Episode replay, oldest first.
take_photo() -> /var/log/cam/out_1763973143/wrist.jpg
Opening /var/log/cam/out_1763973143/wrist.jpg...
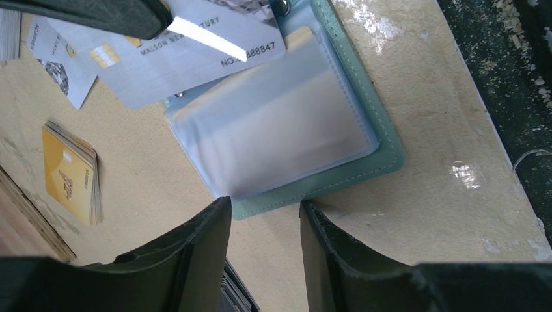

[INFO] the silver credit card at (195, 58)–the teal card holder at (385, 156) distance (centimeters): 9
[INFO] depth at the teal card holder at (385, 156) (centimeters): 12
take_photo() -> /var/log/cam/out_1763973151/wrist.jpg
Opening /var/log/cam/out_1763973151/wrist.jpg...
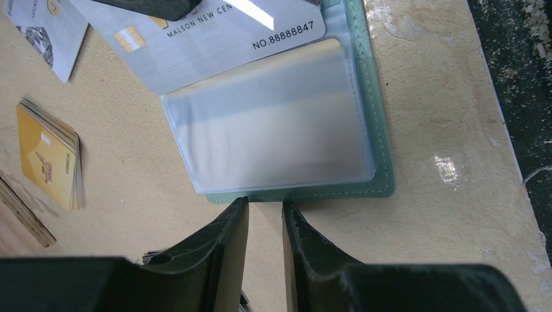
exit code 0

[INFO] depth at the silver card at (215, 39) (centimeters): 11
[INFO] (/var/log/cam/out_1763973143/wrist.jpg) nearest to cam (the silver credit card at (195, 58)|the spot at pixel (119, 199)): silver credit card at (195, 58)
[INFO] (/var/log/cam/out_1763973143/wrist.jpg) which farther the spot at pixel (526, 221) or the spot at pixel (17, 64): spot at pixel (17, 64)
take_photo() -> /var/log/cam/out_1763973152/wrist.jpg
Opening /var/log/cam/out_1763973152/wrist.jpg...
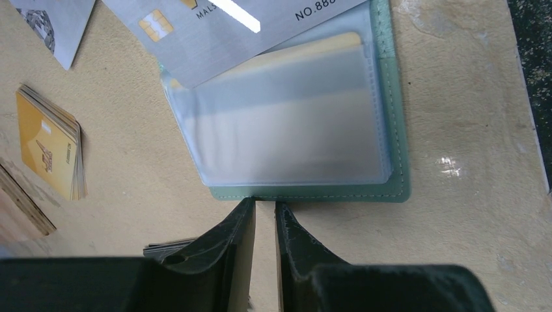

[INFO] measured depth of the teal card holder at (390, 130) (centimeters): 10
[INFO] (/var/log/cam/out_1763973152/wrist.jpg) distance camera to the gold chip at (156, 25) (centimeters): 10
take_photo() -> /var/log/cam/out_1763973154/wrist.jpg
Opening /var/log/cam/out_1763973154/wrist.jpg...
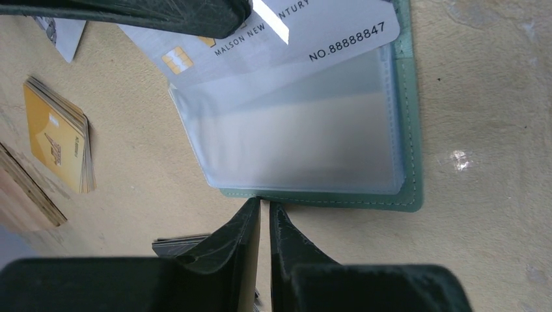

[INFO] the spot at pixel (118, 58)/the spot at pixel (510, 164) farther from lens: spot at pixel (118, 58)
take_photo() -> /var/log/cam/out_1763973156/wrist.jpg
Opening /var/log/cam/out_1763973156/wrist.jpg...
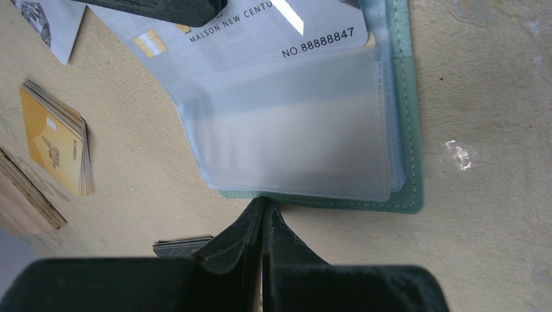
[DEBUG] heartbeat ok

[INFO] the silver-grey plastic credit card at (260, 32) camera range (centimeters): 9
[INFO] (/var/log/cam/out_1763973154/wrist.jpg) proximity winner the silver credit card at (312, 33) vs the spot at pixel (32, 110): silver credit card at (312, 33)
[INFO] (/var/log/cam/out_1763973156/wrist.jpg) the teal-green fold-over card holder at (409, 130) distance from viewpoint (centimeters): 9
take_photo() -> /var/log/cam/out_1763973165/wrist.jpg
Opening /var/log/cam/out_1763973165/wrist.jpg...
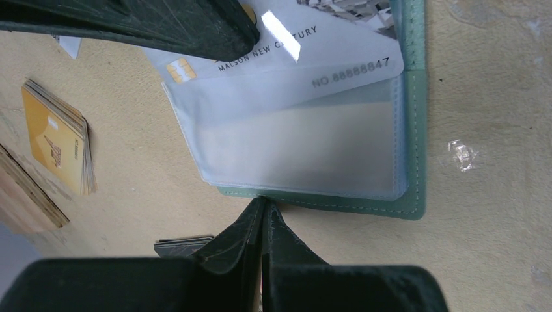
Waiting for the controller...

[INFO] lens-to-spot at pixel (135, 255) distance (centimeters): 28
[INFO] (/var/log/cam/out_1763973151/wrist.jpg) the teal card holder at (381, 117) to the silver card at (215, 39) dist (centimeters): 7
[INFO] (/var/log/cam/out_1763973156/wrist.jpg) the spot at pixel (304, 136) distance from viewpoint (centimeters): 11
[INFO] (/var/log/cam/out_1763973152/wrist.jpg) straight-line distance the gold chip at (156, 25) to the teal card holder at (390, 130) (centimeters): 9
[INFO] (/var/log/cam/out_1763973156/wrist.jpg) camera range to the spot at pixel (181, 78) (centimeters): 11
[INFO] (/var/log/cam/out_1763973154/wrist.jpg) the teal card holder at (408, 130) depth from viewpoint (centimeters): 10
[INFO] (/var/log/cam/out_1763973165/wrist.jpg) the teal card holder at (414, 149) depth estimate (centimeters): 10
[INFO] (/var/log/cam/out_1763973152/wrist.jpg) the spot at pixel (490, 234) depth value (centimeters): 11
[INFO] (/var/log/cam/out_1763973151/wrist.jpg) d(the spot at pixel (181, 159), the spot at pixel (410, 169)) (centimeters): 12
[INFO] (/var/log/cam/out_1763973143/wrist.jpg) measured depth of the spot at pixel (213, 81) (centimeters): 13
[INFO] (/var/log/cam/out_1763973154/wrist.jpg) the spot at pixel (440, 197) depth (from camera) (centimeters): 11
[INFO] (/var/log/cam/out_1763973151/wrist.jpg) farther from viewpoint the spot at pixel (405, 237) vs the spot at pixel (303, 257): spot at pixel (405, 237)
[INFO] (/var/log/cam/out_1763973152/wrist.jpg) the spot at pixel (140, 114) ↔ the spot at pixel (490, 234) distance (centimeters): 18
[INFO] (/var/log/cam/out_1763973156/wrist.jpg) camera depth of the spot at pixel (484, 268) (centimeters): 11
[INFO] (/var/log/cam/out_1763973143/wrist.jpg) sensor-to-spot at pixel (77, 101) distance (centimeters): 20
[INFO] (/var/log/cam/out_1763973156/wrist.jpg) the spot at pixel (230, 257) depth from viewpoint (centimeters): 7
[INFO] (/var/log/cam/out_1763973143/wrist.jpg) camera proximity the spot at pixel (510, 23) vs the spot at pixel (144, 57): spot at pixel (510, 23)
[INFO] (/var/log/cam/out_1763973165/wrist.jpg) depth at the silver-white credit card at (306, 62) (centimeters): 9
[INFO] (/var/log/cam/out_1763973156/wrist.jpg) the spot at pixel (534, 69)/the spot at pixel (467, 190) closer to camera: spot at pixel (534, 69)
